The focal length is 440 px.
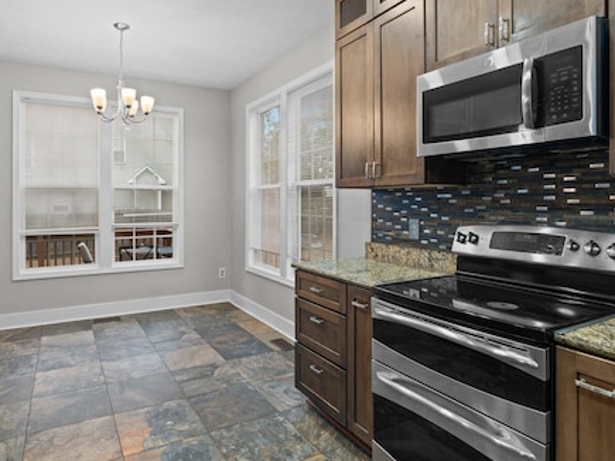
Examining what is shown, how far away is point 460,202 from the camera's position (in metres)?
2.44

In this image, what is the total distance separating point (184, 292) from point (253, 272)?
3.28ft

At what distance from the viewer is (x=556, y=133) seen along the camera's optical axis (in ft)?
5.23

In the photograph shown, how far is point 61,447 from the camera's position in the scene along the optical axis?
2.30 metres

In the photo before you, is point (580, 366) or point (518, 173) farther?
point (518, 173)

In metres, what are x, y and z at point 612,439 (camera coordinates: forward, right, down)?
(1.28, 0.82, 0.56)

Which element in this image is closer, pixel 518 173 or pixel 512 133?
pixel 512 133

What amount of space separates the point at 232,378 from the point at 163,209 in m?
2.64

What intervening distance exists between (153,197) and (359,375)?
368cm

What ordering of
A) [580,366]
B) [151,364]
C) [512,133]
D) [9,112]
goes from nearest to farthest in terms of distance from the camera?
[580,366] → [512,133] → [151,364] → [9,112]

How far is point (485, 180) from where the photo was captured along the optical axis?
2.32 m

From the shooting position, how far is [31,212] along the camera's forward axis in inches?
173

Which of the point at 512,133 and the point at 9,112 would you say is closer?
the point at 512,133

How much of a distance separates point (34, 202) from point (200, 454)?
3460mm

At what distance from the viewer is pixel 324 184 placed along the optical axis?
12.0 ft

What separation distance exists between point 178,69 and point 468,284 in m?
3.73

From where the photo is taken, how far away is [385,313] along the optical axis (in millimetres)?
1975

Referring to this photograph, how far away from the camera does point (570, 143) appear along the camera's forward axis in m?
1.70

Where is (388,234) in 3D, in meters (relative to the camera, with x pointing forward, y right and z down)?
(2.92, 0.52, 0.02)

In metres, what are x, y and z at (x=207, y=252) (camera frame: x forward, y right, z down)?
(5.36, -1.25, 0.26)

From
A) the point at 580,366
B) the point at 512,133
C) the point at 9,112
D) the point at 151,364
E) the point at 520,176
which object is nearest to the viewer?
the point at 580,366

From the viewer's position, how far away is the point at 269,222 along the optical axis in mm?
4679

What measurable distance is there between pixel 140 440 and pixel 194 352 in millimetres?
1304
